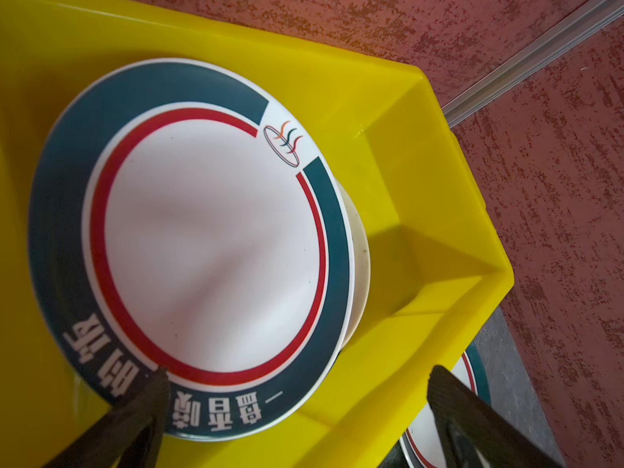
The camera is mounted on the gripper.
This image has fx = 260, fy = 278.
Question: Tell me how far into the scene the spot at (x=572, y=263) sits, measured from the camera. Tell me briefly.
Answer: 0.456 m from the camera.

Question: Tell me how far into the scene the spot at (x=610, y=360) sits, measured from the camera. Tell me briefly.
Answer: 0.445 m from the camera.

Question: Tell me how far into the scene the spot at (x=89, y=311) sits, measured from the camera. Tell me briefly.
Answer: 0.090 m from the camera.

Question: Tell me how far into the scene the spot at (x=214, y=89) sits, measured from the camera. Tell me briefly.
Answer: 0.146 m from the camera.

Question: Tell me how far into the scene the spot at (x=134, y=96) sits, measured from the camera. Tell me briefly.
Answer: 0.115 m from the camera.

Question: Tell me how far into the scene the spot at (x=272, y=296) sits, measured from the camera. Tell me briefly.
Answer: 0.155 m from the camera.

Question: Camera-to-spot at (x=210, y=253) range? Tell me briefly.
Answer: 0.142 m from the camera.

Question: Find the real distance, not the image one, between the spot at (x=572, y=263) and the spot at (x=134, y=96). Tell me briefly.
Answer: About 0.623 m apart.

